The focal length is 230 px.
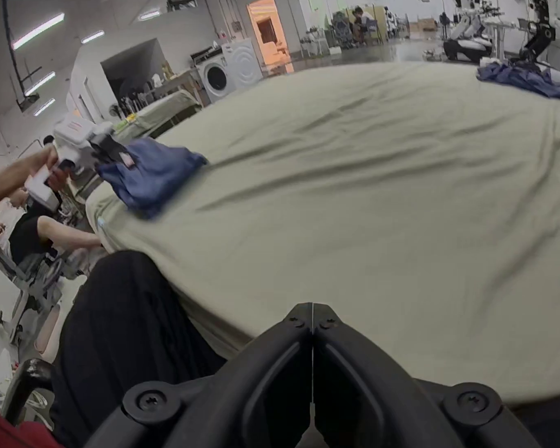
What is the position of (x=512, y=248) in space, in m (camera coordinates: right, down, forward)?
(0.203, 0.026, 0.134)

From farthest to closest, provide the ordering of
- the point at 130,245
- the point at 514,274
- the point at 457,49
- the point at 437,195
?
the point at 457,49
the point at 130,245
the point at 437,195
the point at 514,274

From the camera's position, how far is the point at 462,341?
4.46 inches

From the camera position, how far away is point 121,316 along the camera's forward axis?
0.652 ft

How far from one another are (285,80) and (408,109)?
762 mm

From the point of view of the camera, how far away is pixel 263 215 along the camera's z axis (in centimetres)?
27.5

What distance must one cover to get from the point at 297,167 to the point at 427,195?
18.2cm

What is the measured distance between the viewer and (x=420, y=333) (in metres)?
0.131

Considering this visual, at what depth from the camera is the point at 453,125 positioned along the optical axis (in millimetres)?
292

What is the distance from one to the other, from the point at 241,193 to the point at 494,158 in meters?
0.359

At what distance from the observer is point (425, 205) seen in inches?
8.09

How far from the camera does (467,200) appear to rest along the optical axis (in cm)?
18.8

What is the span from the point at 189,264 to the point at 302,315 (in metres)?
0.198

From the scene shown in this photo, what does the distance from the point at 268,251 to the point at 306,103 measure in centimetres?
47.4

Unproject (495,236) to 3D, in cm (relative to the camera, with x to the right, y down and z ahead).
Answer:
(19.4, 1.5, 14.9)

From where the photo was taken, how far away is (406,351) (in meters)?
0.127

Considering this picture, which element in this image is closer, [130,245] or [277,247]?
[277,247]

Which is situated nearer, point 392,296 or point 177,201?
point 392,296

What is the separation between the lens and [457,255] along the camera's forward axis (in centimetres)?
15.7

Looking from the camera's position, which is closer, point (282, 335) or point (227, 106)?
point (282, 335)

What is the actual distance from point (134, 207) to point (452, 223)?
1.564 feet

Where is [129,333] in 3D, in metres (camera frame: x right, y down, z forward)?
(-0.156, 0.111, 0.192)

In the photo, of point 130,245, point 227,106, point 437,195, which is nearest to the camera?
point 437,195
